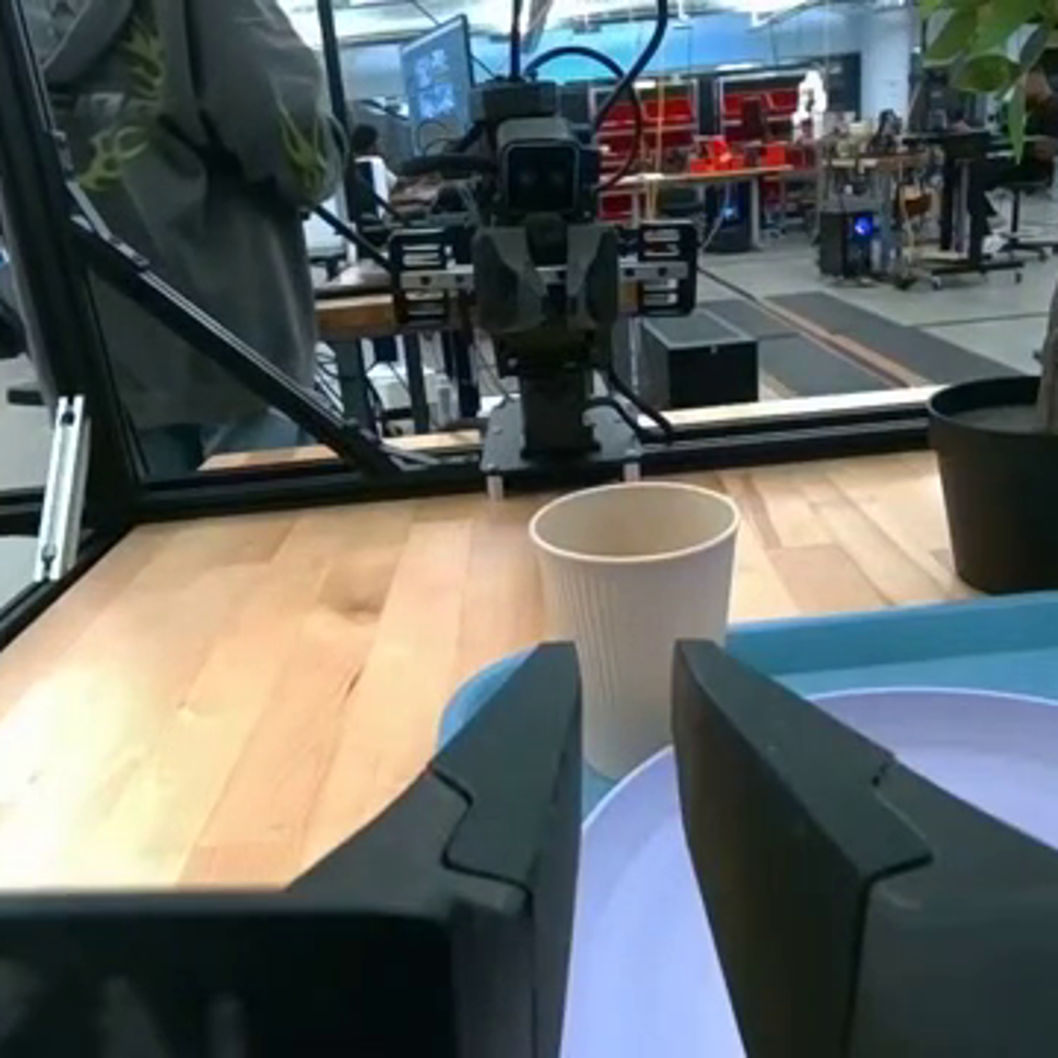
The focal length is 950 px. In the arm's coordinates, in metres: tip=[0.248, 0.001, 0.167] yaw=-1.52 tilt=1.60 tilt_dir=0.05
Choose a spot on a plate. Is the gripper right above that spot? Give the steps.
Plate: pixel (1021, 794)
Where the gripper would land: below the image
Offset right in the image ≈ 0.155 m
Offset up in the image ≈ 0.210 m
Image right, in the arm's axes = (cos(yaw), sin(yaw)) = (cos(-1.52), sin(-1.52)) = (0.051, -0.999)
Image up, in the arm's axes = (-sin(yaw), cos(yaw)) = (0.999, 0.051)
Move = offset right × image right + offset up × image up = 0.155 × (0.051, -0.999) + 0.210 × (0.999, 0.051) = (0.218, -0.144) m
New position = tip + move = (0.248, 0.001) + (0.218, -0.144) = (0.466, -0.143) m
Length of the move = √(0.218² + (-0.144)²) = 0.261 m
Lined up (within 0.02 m)? 0.261 ≥ 0.02, so no
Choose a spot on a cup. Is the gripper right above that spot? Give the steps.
Cup: pixel (636, 601)
Where the gripper would land: below the image
Offset right in the image ≈ 0.013 m
Offset up in the image ≈ 0.214 m
Image right, in the arm's axes = (cos(yaw), sin(yaw)) = (cos(-1.52), sin(-1.52)) = (0.051, -0.999)
Image up, in the arm's axes = (-sin(yaw), cos(yaw)) = (0.999, 0.051)
Move = offset right × image right + offset up × image up = 0.013 × (0.051, -0.999) + 0.214 × (0.999, 0.051) = (0.214, -0.002) m
New position = tip + move = (0.248, 0.001) + (0.214, -0.002) = (0.462, -0.001) m
Length of the move = √(0.214² + (-0.002)²) = 0.214 m
Lined up (within 0.02 m)? 0.214 ≥ 0.02, so no
